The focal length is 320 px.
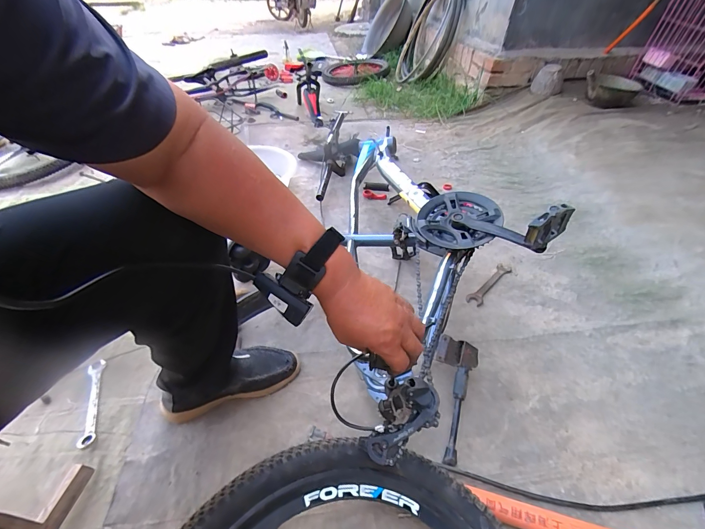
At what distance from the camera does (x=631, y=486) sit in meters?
0.54

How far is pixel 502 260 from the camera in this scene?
947mm

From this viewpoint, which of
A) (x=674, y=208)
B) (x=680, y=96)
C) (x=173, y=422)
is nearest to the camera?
(x=173, y=422)

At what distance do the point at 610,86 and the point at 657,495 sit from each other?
4.612 feet

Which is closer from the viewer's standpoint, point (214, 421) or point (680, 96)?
point (214, 421)

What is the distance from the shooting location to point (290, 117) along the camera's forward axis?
1818 millimetres

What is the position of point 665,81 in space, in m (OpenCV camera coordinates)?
(1.332, -0.782, 1.372)

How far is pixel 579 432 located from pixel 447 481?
320mm

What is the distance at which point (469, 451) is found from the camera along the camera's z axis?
590 millimetres

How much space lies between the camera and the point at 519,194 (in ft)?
3.82

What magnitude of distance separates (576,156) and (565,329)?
0.76m

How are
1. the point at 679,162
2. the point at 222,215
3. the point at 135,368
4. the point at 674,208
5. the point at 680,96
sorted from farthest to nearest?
the point at 680,96 → the point at 679,162 → the point at 674,208 → the point at 135,368 → the point at 222,215

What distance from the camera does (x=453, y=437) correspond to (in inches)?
23.16

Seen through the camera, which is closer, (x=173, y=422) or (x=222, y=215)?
(x=222, y=215)

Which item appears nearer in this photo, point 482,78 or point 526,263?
point 526,263

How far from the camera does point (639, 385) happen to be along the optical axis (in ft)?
2.17

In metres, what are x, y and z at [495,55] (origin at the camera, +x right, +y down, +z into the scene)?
(0.659, -0.965, 1.483)

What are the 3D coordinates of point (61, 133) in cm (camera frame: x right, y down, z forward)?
(-19.0, -8.5, 21.0)

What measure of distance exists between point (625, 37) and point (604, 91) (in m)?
0.30

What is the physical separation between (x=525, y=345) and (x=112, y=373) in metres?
0.93

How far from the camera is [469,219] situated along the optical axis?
26.94 inches

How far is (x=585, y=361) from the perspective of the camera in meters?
0.71

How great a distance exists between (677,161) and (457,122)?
2.881ft
